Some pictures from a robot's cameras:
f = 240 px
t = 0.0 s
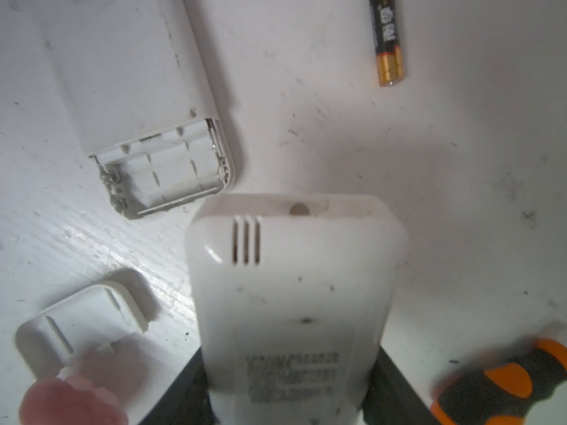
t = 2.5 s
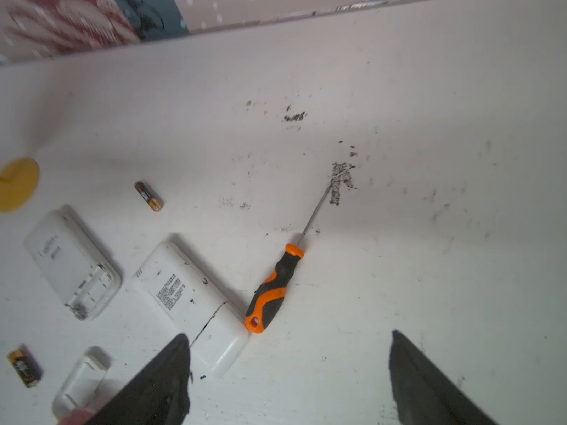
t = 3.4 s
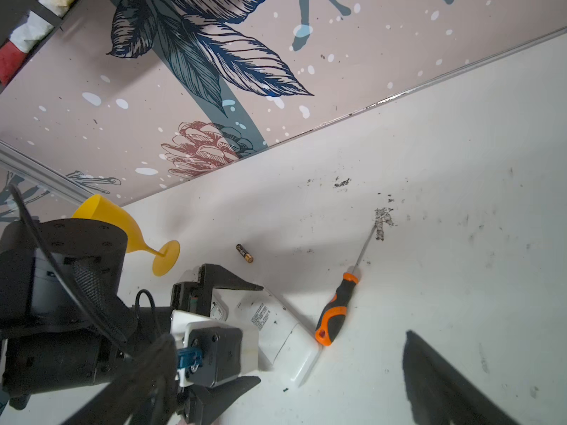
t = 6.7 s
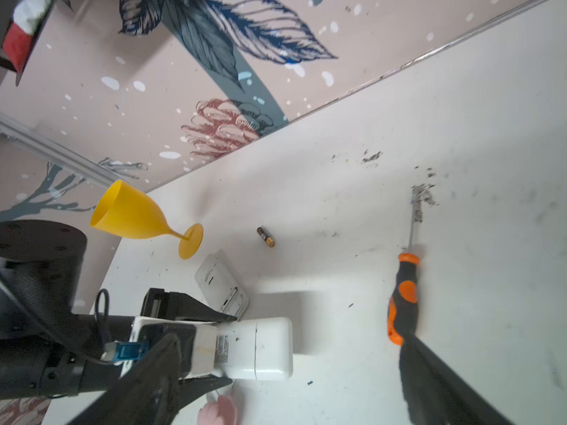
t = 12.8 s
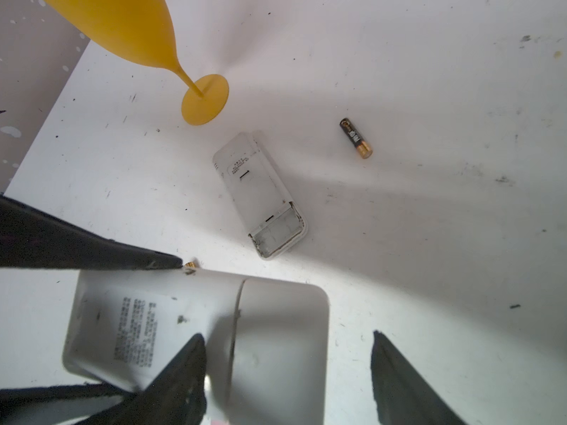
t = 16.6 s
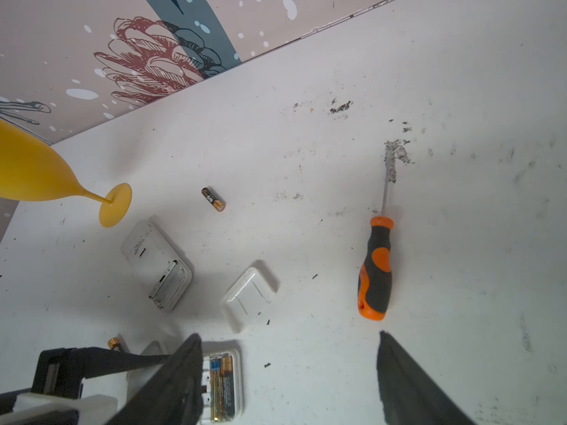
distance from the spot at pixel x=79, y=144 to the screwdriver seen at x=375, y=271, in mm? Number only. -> 678
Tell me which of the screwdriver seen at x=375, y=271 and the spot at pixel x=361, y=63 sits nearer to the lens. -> screwdriver seen at x=375, y=271
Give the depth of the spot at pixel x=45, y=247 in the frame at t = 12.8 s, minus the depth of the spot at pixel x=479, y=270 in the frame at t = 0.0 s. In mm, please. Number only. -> -47
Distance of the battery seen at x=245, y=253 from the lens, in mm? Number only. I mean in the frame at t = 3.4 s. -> 396
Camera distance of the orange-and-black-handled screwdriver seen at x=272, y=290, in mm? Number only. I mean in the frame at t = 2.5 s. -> 215
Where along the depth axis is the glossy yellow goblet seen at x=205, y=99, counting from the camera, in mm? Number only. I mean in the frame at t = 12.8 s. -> 317
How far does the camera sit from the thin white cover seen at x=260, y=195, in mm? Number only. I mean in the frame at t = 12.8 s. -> 232
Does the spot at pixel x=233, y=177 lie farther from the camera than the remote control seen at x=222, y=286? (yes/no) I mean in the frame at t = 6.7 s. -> Yes.
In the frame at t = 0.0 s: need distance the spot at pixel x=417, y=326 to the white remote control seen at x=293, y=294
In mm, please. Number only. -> 111
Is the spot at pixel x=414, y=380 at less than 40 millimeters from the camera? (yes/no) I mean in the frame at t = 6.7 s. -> No.
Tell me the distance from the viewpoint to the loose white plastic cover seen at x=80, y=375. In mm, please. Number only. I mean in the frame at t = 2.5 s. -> 252
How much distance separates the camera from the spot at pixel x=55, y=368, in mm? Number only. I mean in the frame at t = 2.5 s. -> 260
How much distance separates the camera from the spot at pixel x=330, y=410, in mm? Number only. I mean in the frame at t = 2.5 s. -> 203
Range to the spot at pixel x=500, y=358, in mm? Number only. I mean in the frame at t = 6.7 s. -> 182
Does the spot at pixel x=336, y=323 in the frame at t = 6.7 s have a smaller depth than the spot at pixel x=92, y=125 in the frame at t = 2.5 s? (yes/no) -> Yes.
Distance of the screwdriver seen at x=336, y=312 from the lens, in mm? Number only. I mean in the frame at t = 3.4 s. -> 267
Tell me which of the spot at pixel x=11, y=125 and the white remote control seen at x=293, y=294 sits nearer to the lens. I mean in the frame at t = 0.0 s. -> white remote control seen at x=293, y=294
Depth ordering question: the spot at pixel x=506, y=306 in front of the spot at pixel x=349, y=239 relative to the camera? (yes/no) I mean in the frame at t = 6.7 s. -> Yes.
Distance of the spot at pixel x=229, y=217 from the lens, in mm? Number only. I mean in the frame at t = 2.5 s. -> 266
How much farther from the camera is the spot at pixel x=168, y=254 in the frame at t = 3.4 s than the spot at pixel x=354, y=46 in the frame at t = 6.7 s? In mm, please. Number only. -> 127
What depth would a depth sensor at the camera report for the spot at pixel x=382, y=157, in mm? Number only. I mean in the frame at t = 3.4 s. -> 363
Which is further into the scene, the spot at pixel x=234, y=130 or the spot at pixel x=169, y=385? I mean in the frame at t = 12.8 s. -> spot at pixel x=234, y=130
